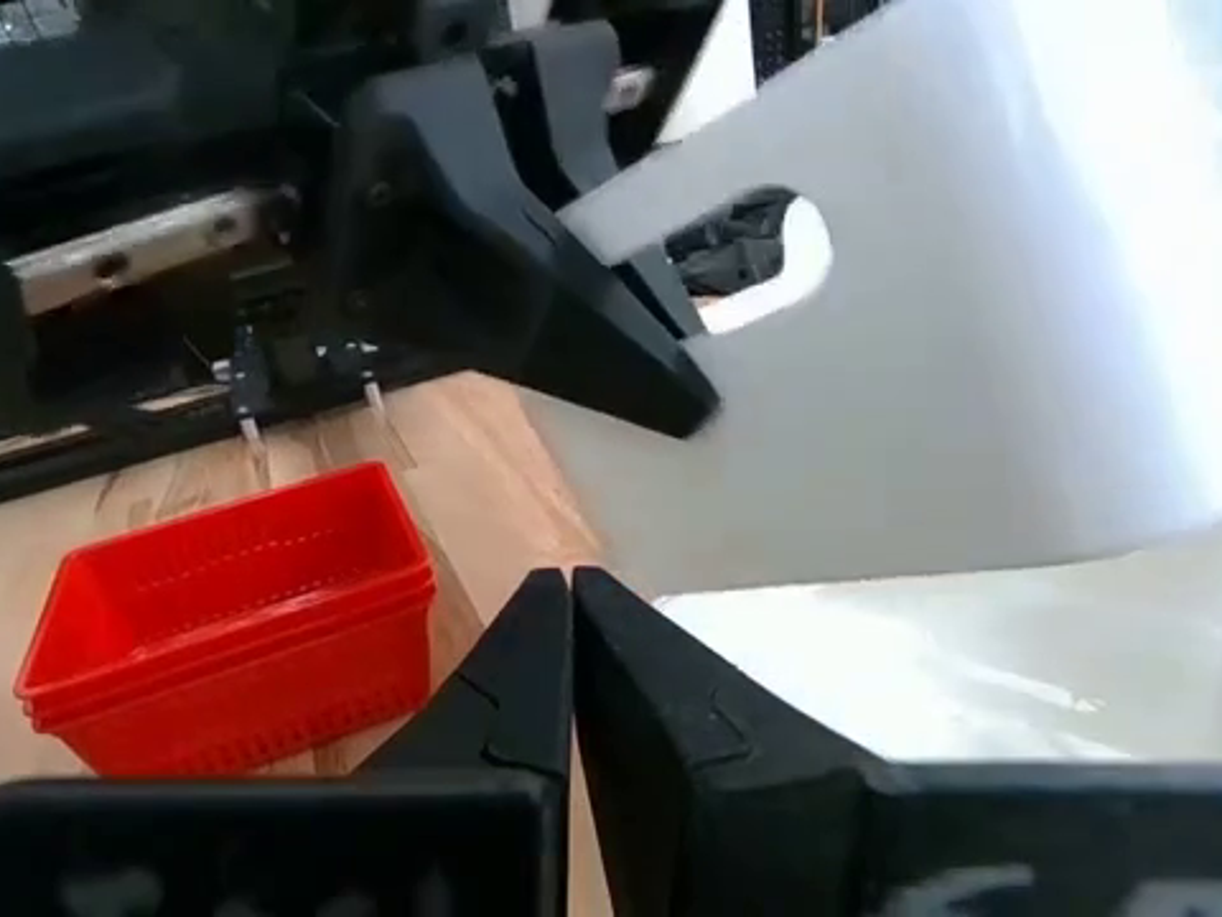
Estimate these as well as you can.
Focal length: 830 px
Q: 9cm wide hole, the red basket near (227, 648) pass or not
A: No
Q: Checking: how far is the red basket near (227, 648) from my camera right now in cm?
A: 29.7cm
